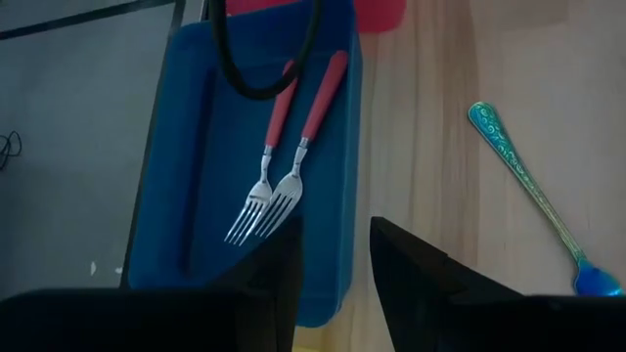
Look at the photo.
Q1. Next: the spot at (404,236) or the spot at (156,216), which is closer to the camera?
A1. The spot at (404,236).

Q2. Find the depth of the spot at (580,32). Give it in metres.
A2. Approx. 0.246 m.

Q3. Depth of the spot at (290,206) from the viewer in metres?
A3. Approx. 0.292 m.

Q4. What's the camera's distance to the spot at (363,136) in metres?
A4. Approx. 0.289 m.

